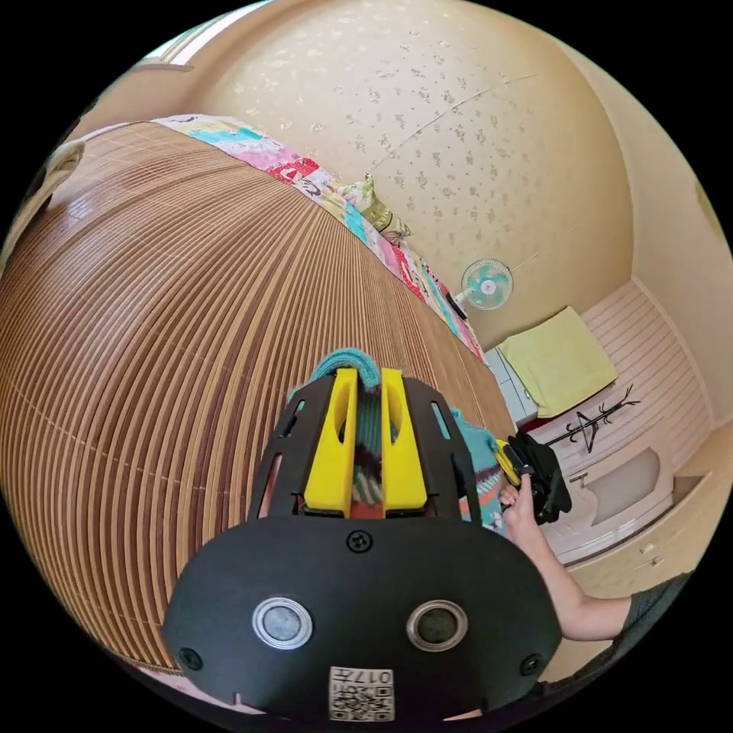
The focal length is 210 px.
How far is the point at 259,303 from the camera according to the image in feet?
0.84

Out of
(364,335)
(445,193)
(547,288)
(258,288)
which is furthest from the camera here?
(547,288)

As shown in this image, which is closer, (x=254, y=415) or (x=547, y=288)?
(x=254, y=415)

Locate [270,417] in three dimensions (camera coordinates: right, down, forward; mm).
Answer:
(-99, 44, 203)

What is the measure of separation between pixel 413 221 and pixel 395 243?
1.260ft

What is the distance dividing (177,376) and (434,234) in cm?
197.2

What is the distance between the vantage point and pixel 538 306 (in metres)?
2.16

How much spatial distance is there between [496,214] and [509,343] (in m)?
1.65

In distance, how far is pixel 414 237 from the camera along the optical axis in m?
1.57

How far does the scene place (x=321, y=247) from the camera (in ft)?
1.54

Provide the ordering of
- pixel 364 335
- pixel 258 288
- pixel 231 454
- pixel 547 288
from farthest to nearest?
pixel 547 288 > pixel 364 335 > pixel 258 288 > pixel 231 454

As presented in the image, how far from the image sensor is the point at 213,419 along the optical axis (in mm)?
158

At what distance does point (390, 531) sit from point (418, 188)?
1902mm

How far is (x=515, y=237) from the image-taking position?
4.942 ft

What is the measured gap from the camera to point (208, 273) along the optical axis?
209 mm

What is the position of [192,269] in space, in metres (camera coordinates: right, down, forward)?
(-0.217, -0.129, 0.192)

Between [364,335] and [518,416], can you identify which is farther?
[518,416]

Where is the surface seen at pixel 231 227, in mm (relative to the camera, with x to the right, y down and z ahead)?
(-232, -248, 270)

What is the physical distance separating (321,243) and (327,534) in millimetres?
580

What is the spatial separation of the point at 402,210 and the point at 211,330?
176.8cm

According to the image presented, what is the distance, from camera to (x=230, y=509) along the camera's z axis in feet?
0.43

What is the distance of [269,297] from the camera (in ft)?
0.90

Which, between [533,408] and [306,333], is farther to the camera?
[533,408]
